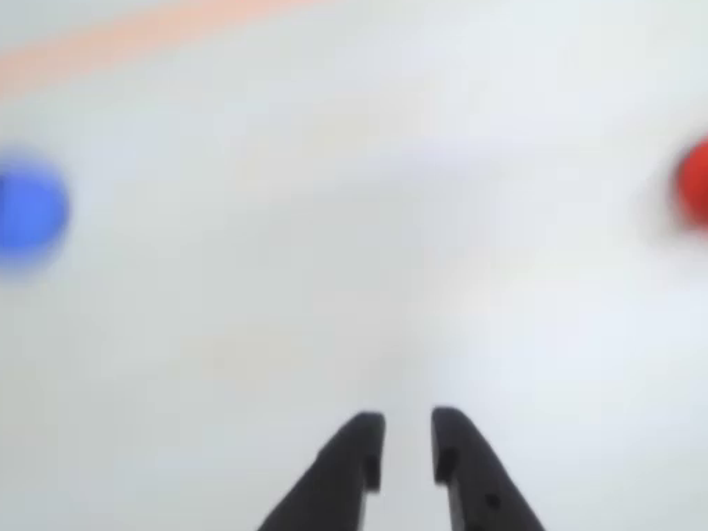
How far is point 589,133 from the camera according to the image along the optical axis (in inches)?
10.60

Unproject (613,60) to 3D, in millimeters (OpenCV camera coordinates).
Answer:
(142, -112, 271)

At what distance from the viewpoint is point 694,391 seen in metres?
0.229

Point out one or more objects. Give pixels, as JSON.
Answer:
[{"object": "blue duck", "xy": [13, 208]}]

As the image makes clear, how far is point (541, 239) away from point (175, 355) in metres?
0.206

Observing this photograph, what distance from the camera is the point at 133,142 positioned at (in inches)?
11.78

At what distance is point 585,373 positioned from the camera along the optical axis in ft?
0.773

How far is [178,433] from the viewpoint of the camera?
238 mm

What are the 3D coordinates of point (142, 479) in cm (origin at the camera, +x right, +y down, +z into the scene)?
(-10.4, 10.4, 23.1)

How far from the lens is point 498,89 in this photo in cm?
28.1

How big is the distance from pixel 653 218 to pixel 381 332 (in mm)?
156

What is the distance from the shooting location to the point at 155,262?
27.5 centimetres

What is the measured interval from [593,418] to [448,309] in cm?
8.3

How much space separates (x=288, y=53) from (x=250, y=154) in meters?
0.067

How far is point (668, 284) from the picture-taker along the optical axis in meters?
0.249
